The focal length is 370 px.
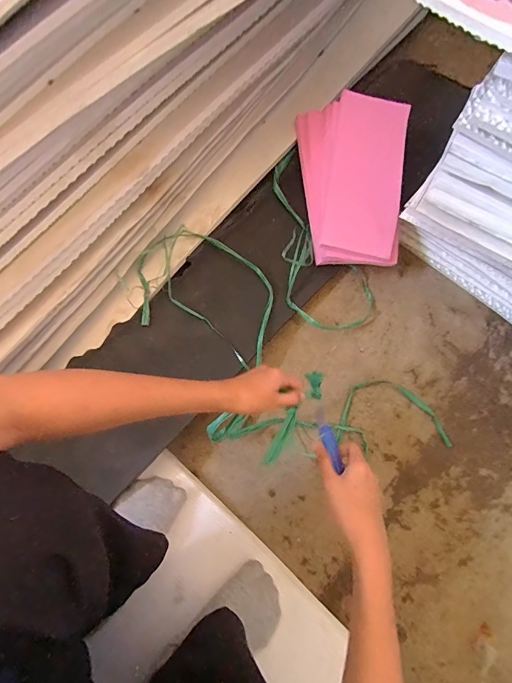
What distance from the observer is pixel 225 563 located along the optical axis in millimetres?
535

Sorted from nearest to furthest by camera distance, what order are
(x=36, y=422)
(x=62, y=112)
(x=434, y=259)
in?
(x=36, y=422), (x=62, y=112), (x=434, y=259)

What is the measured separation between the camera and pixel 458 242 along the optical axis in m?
0.567

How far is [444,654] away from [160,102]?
35.27 inches

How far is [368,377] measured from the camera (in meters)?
0.616

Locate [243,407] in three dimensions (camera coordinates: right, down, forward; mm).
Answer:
(-14, 74, 416)

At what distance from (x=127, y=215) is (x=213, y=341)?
0.763 feet

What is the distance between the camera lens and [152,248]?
60.6cm

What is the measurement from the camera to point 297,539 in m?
0.572

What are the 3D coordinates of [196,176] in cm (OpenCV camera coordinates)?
(-9.8, -27.1, 61.1)

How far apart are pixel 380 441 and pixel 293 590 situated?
257 millimetres

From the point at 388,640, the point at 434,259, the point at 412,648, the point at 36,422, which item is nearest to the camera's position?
the point at 36,422

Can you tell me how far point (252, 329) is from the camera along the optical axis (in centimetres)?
60.4

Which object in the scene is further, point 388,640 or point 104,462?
point 104,462

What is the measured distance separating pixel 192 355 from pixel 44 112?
0.362 meters

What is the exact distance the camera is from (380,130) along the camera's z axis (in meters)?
0.611

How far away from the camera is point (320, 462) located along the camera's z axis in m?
0.415

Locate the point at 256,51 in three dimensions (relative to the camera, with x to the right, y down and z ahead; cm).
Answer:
(0.2, -48.0, 61.4)

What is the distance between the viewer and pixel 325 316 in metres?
0.648

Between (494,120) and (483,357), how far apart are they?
372 mm

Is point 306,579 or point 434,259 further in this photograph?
point 434,259

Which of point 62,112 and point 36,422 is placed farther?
point 62,112

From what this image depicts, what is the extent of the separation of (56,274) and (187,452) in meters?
0.335
